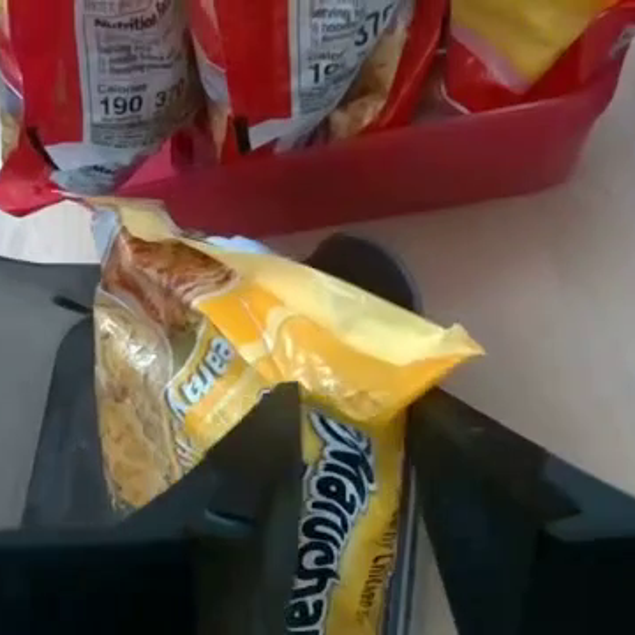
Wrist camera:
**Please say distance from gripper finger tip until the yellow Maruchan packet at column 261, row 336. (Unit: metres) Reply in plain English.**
The distance separating the yellow Maruchan packet at column 261, row 336 from the fingertips is 0.025 metres.

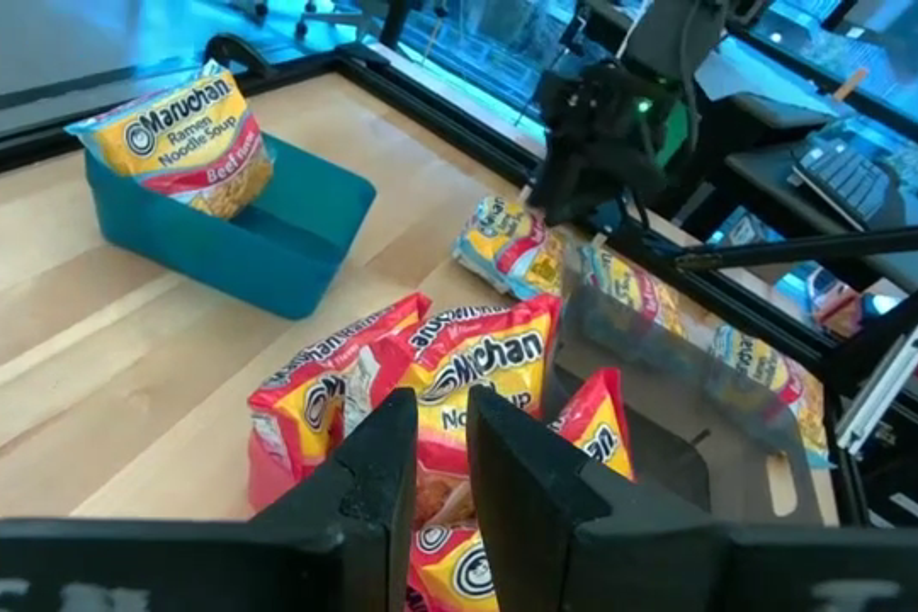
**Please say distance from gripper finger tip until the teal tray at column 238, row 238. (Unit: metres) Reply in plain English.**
The distance separating the teal tray at column 238, row 238 from the fingertips is 0.284 metres.

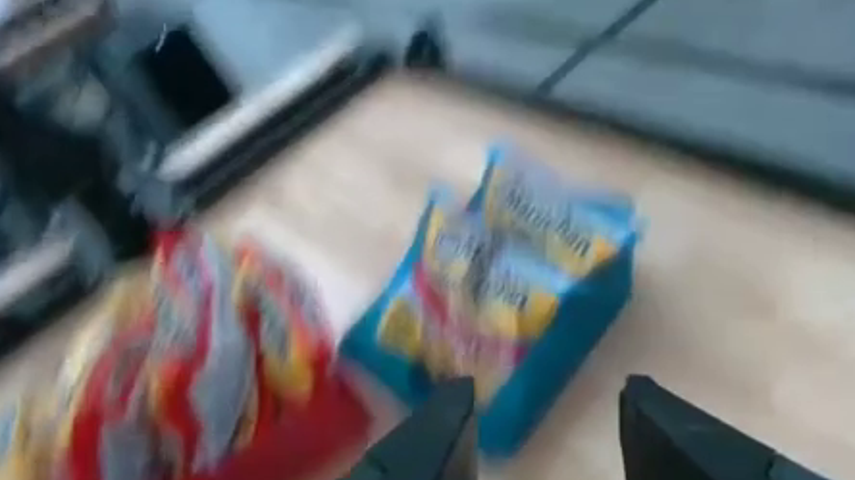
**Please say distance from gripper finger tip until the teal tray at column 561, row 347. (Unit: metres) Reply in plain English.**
The distance separating the teal tray at column 561, row 347 from the fingertips is 0.277 metres.

